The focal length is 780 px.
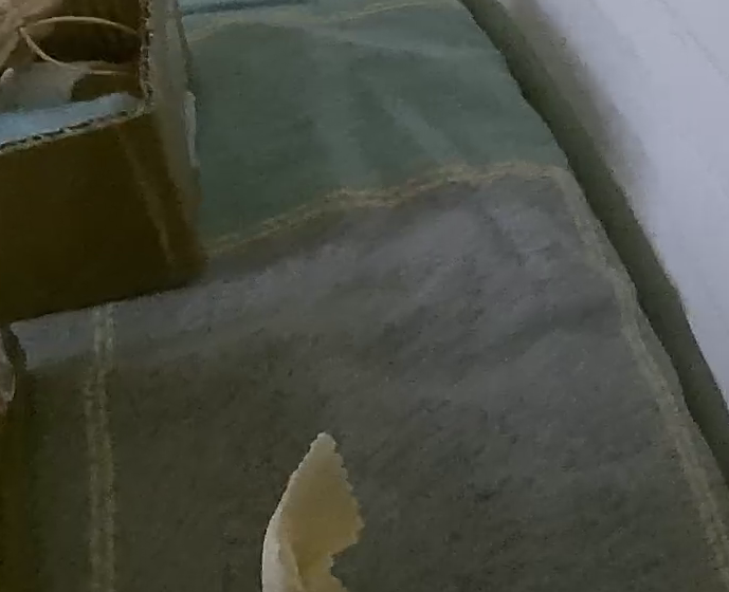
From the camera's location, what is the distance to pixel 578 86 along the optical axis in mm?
285

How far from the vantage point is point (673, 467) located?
0.184 meters

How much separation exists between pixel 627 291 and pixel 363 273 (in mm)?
77

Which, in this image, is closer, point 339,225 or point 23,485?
point 23,485

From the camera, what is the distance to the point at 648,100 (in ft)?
0.763

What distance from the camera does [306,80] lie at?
289 millimetres

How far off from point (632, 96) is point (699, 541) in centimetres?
14.2

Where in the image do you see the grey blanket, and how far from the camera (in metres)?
[438, 400], 0.195 metres

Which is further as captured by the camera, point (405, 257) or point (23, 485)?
point (405, 257)

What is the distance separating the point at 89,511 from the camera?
0.592 feet

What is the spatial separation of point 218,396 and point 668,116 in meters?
0.153

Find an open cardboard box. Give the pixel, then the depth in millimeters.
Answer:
(78, 209), 195 millimeters

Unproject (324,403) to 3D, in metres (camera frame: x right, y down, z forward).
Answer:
(-0.010, 0.027, 0.196)

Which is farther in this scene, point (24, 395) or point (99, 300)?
point (99, 300)

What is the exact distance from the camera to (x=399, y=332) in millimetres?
208

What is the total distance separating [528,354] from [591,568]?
5.9 cm

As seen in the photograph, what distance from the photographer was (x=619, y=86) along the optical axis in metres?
0.250

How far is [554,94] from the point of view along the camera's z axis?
31.0 cm

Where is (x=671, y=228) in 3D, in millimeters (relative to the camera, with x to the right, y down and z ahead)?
(94, -23, 232)
